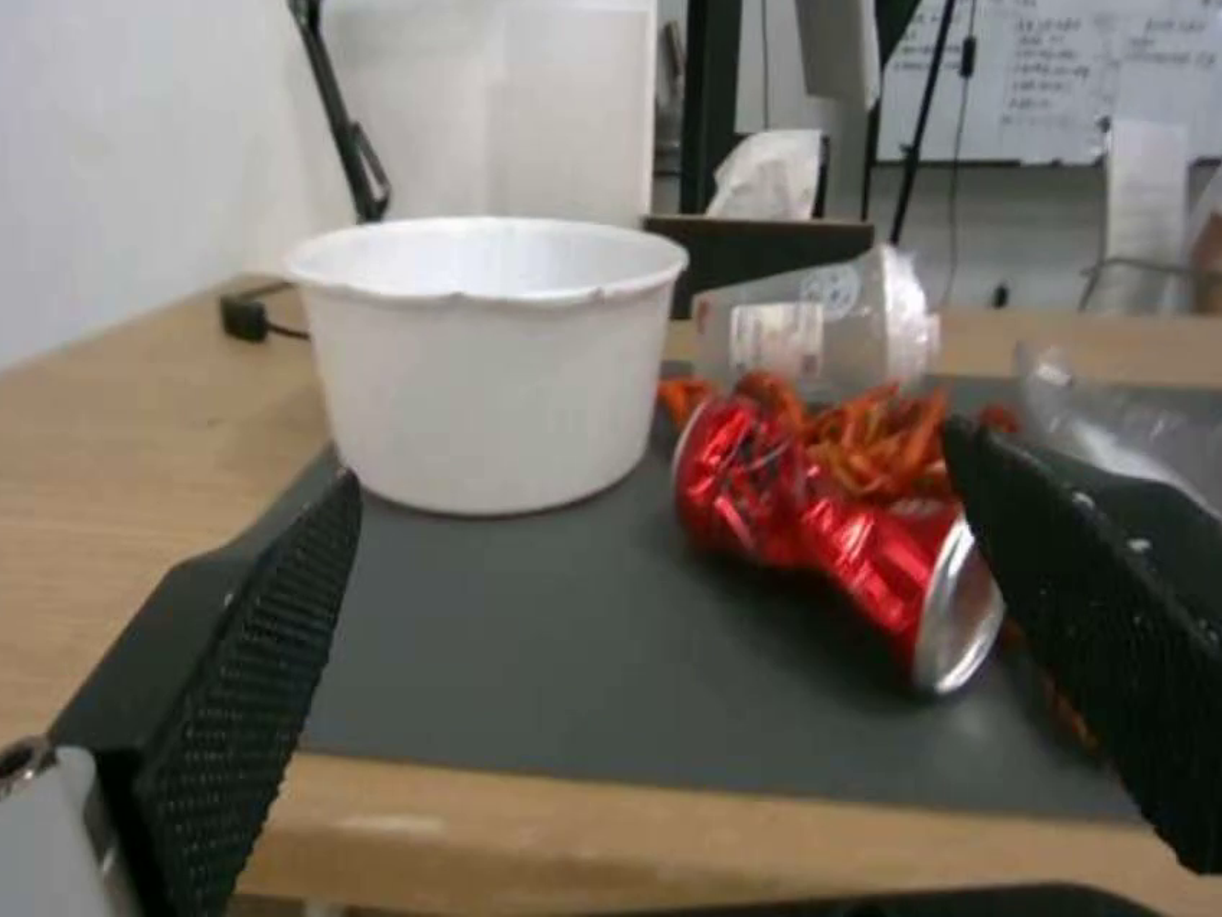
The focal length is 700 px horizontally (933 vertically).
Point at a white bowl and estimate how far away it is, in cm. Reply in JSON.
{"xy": [486, 362], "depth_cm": 31.8}
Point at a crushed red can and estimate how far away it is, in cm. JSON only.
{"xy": [833, 551], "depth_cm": 24.4}
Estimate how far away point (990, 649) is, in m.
0.266
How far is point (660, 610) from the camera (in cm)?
28.7
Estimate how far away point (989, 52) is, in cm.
233.9
